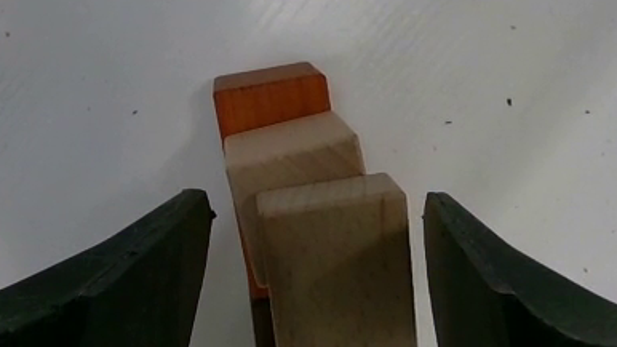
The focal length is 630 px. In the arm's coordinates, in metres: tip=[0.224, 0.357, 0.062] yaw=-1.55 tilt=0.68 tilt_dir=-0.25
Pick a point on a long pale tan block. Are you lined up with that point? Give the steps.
Long pale tan block: at (336, 240)
Going straight down, the gripper lands at: (313, 205)
Offset right in the picture ≈ 0.001 m
Offset up in the picture ≈ 0.002 m
Picture right, in the arm's axes = (cos(yaw), sin(yaw)) = (cos(-1.55), sin(-1.55)) = (0.021, -1.000)
Picture up, in the arm's axes = (-sin(yaw), cos(yaw)) = (1.000, 0.021)
Move = offset right × picture right + offset up × picture up = 0.001 × (0.021, -1.000) + 0.002 × (1.000, 0.021) = (0.002, -0.001) m
Target = tip + move = (0.224, 0.357) + (0.002, -0.001) = (0.226, 0.356) m
Length of the move = √(0.002² + (-0.001)²) = 0.002 m
Lined up (within 0.02 m)? 0.002 < 0.02, so yes
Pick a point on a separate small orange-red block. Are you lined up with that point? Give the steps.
Separate small orange-red block: at (283, 93)
Going straight down, the gripper lands at: (313, 205)
Offset right in the picture ≈ -0.004 m
Offset up in the picture ≈ 0.024 m
Picture right, in the arm's axes = (cos(yaw), sin(yaw)) = (cos(-1.55), sin(-1.55)) = (0.021, -1.000)
Picture up, in the arm's axes = (-sin(yaw), cos(yaw)) = (1.000, 0.021)
Move = offset right × picture right + offset up × picture up = -0.004 × (0.021, -1.000) + 0.024 × (1.000, 0.021) = (0.024, 0.005) m
Target = tip + move = (0.224, 0.357) + (0.024, 0.005) = (0.248, 0.362) m
Length of the move = √(0.024² + 0.005²) = 0.025 m
Lined up (within 0.02 m)? 0.025 ≥ 0.02, so no
